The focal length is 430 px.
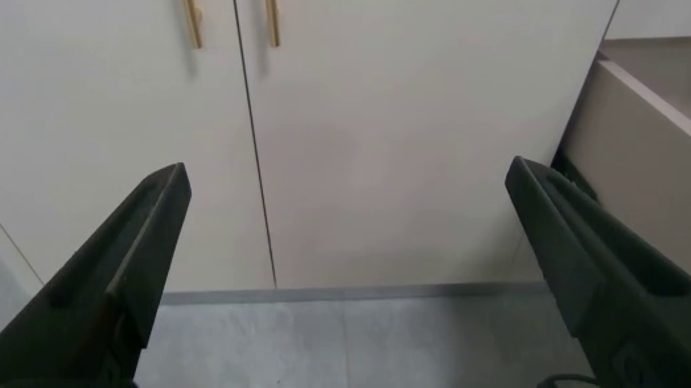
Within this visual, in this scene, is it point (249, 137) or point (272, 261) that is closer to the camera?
point (249, 137)

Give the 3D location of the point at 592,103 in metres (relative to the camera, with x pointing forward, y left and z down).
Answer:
(0.556, -0.308, -0.113)

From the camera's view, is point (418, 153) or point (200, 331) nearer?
point (418, 153)

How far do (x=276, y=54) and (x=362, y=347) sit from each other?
0.567 meters

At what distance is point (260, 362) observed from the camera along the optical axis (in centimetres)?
78.2

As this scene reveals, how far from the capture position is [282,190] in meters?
0.611

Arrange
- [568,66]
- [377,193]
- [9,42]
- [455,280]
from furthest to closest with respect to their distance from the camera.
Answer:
1. [455,280]
2. [377,193]
3. [568,66]
4. [9,42]

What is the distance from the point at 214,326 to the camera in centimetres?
83.4

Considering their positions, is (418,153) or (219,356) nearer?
(418,153)

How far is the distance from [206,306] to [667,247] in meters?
0.757

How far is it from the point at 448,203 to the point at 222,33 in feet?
1.295

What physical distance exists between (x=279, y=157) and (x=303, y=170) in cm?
3.9

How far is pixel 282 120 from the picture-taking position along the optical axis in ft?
1.749

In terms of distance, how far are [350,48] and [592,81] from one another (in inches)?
12.25

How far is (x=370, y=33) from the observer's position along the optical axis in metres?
0.469

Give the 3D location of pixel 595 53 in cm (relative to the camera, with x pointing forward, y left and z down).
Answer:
(51.2, -28.7, -16.2)

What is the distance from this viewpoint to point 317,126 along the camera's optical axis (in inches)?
21.36

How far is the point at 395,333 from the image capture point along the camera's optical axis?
83.8 centimetres

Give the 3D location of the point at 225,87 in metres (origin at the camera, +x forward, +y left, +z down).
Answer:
(0.495, 0.140, -0.124)

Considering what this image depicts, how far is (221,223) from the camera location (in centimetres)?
64.2

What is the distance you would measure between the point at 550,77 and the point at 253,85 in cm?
35.2

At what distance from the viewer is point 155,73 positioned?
0.473m

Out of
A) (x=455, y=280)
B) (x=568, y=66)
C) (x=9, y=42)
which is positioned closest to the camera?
(x=9, y=42)
